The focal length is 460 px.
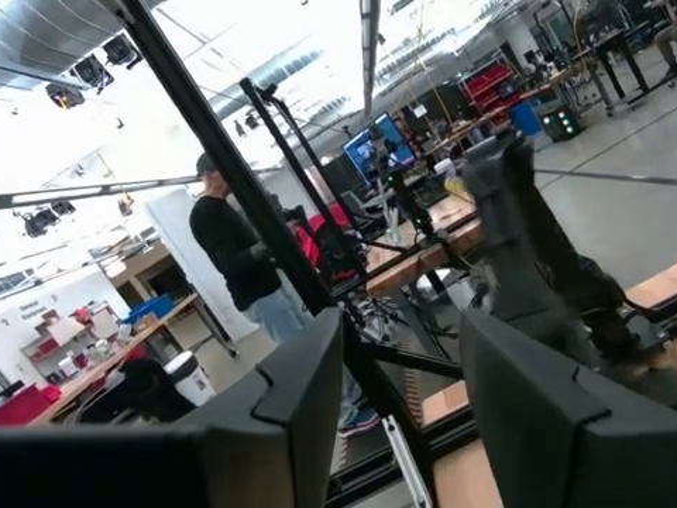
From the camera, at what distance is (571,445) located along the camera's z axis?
0.060m

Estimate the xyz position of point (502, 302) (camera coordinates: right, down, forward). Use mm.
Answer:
(166, 49, 451)

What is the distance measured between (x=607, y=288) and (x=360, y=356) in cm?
38.2

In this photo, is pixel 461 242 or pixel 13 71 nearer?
pixel 461 242

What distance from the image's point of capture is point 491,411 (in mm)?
86

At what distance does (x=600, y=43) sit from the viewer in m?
5.068

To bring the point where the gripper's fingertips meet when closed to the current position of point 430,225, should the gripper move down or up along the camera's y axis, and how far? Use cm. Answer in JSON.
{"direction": "up", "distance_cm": 14.9}

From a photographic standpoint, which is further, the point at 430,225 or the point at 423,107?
the point at 423,107

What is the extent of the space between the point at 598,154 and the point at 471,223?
3.581 m

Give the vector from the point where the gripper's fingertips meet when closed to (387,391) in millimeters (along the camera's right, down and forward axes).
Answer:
(61, 198, 607)

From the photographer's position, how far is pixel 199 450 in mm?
35

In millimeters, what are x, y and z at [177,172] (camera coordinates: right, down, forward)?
(-1785, -904, 5172)

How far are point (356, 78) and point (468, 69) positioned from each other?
1329mm

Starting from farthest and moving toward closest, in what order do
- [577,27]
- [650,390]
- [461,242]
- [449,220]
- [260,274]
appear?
[577,27]
[260,274]
[449,220]
[461,242]
[650,390]

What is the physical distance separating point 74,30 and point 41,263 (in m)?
3.453

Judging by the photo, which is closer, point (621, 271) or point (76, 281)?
point (621, 271)

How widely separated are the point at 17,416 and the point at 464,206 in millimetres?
3111

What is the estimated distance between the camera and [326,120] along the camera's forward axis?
16.965ft

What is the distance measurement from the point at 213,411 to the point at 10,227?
591.7 cm

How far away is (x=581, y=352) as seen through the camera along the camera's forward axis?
17.13 inches

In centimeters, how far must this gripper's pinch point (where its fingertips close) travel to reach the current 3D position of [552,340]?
37.6

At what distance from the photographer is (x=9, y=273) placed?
485.6cm

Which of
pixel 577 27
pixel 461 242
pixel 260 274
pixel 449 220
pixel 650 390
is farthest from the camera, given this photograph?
pixel 577 27

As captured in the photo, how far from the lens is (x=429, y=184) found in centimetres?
290.3

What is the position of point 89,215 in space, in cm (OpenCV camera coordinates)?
(-281.2, -44.2, 531.6)

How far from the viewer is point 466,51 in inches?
202.93

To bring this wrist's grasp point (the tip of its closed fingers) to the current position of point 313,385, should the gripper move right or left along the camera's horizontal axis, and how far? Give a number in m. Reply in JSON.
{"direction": "left", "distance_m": 0.020}
